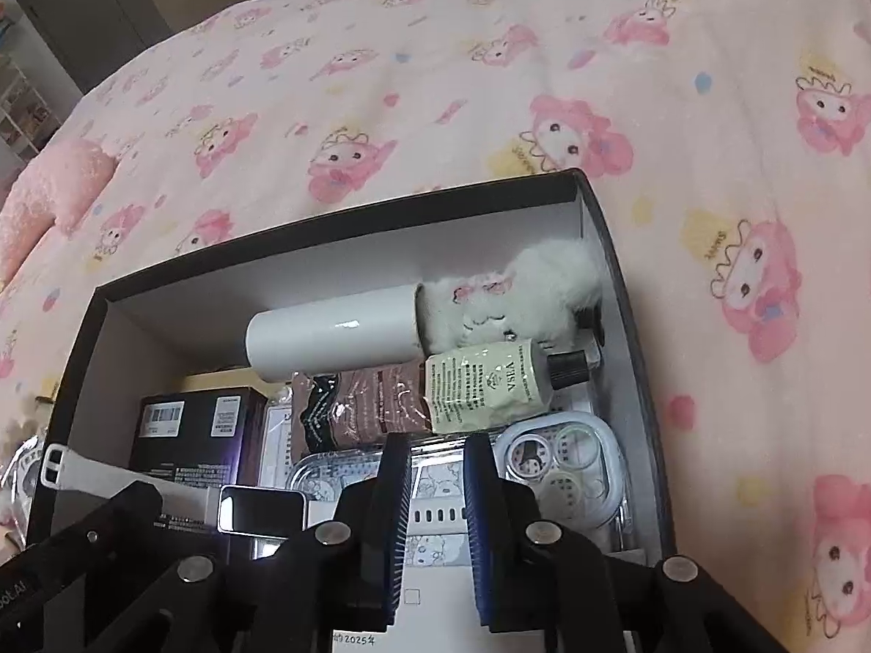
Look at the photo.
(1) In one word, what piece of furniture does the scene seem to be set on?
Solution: Bed
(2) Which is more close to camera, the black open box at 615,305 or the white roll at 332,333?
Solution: black open box
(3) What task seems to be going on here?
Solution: Picking or placing items in a box
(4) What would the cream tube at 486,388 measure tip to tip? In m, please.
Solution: 0.067
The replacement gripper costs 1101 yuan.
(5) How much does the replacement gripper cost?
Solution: The replacement gripper costs 1101 yuan.
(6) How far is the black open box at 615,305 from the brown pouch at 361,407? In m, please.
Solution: 0.116
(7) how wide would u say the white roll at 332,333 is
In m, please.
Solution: 0.038
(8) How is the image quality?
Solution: Slightly soft and grainy
